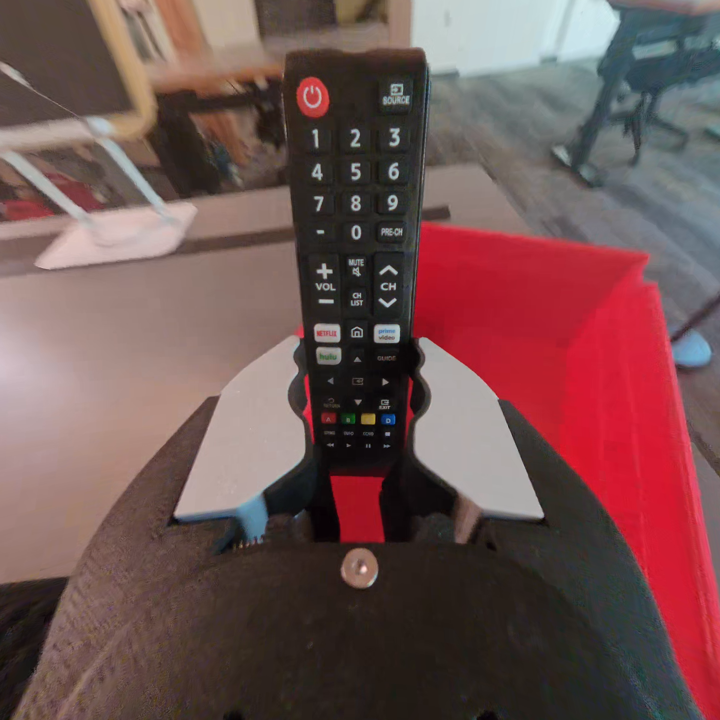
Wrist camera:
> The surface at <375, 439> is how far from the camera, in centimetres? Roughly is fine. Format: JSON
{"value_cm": 14}
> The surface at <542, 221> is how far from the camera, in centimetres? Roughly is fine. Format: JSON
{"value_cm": 167}
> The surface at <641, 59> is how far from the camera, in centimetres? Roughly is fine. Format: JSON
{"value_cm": 167}
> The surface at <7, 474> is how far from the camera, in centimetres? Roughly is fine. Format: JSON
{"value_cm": 28}
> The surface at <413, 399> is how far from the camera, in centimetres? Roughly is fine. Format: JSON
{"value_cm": 11}
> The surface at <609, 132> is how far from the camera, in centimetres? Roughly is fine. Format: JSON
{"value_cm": 223}
